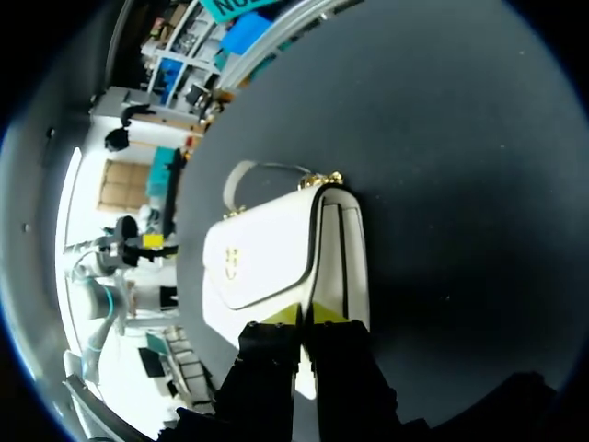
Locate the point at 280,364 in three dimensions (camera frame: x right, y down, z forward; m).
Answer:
(-0.010, 0.053, 0.063)

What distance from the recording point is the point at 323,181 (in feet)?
0.547

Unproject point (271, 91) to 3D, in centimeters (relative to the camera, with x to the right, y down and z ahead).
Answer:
(-5.4, -22.8, 26.2)

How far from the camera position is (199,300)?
40.4 centimetres

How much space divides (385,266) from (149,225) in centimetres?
155.6

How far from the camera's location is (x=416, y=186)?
0.115m

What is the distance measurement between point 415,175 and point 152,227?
158.3cm

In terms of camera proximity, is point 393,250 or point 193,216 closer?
point 393,250

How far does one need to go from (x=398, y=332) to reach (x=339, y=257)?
7.1 centimetres

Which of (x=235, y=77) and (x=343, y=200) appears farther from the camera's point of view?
(x=235, y=77)

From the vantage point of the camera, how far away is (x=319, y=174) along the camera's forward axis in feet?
0.577

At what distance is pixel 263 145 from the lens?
0.251 m

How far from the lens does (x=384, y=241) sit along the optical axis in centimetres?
13.0

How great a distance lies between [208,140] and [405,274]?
58.0 centimetres

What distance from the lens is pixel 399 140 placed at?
12.4 centimetres

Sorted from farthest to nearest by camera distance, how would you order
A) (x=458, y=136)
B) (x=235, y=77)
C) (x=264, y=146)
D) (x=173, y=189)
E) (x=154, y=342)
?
(x=154, y=342), (x=173, y=189), (x=235, y=77), (x=264, y=146), (x=458, y=136)

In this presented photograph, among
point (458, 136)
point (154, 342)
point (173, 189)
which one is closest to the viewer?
point (458, 136)

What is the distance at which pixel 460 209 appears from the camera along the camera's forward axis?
9.3cm

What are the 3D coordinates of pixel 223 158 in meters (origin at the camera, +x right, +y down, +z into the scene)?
(-0.167, -0.144, 0.358)

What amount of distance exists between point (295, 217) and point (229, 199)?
0.203 metres

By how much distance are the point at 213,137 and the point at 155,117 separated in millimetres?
3253

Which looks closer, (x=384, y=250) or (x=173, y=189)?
(x=384, y=250)

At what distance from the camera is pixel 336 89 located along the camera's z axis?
6.66 inches
